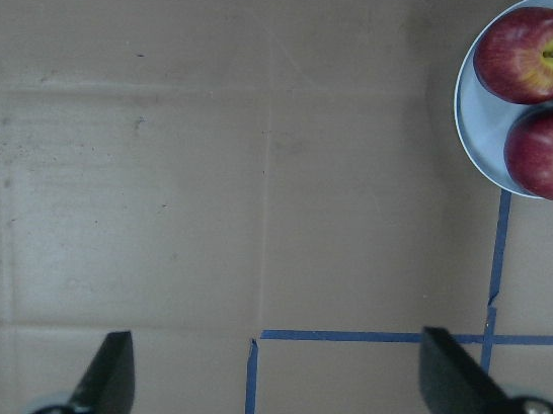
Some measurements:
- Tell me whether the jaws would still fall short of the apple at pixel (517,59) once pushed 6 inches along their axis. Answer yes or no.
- Yes.
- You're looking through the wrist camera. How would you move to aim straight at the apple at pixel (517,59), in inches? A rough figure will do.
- Right: 8 inches / up: 5 inches.
